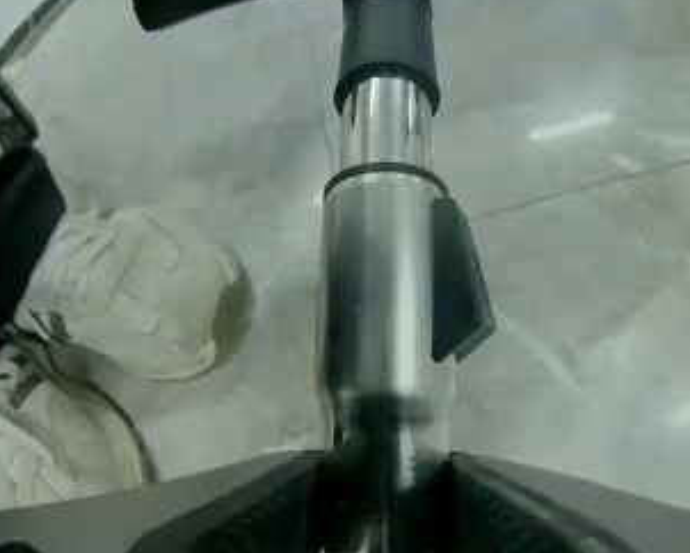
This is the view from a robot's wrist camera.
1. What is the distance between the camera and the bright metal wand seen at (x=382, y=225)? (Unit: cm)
10.4 centimetres
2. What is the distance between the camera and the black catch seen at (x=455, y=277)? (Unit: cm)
10.3 centimetres
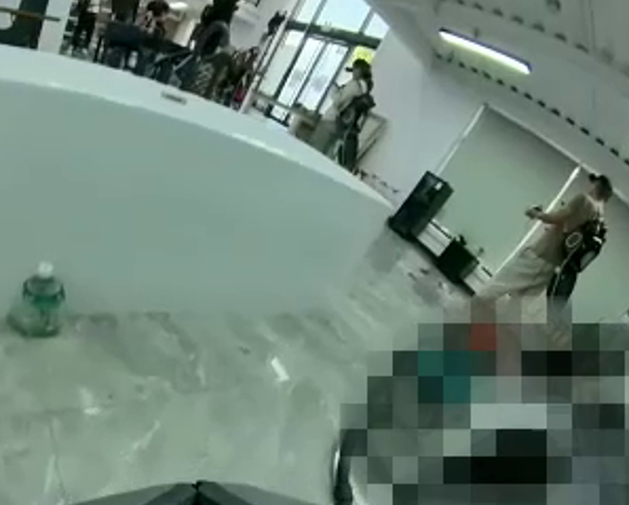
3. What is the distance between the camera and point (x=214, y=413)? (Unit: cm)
73.6 centimetres
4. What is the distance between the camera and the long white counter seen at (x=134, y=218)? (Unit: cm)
69.4 centimetres
